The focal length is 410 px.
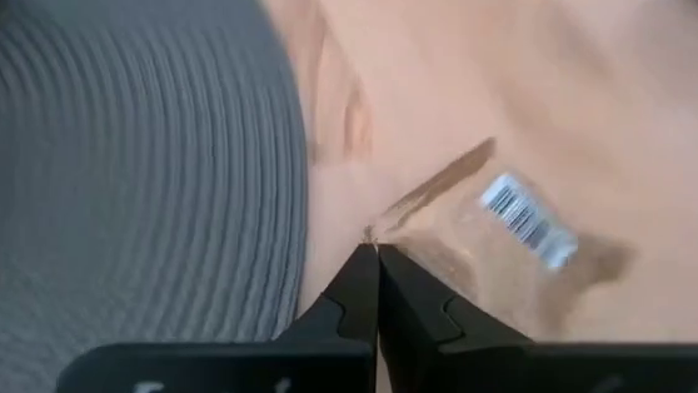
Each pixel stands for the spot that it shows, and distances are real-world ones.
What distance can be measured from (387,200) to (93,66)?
12.1 centimetres

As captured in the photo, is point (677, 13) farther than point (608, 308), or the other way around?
point (677, 13)

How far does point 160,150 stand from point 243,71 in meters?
0.041

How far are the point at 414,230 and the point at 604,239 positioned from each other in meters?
0.061

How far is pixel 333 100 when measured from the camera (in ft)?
0.481

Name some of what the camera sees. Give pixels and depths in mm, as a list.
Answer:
- beige sachet (505, 248): 127 mm

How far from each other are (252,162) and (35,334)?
0.081m

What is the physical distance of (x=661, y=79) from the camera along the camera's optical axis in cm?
15.3

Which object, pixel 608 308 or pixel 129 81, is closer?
pixel 608 308

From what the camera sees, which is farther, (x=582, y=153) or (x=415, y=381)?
(x=582, y=153)

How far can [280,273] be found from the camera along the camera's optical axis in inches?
4.87

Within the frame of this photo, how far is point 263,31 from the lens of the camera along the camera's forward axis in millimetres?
156

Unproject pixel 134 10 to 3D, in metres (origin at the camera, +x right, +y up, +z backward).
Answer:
(-0.086, 0.074, -0.159)

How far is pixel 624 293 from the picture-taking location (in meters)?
0.125

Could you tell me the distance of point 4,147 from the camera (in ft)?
0.449

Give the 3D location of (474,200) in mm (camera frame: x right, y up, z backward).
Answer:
(41, -1, -133)

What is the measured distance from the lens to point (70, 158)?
0.445 feet

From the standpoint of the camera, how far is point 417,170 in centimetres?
13.7
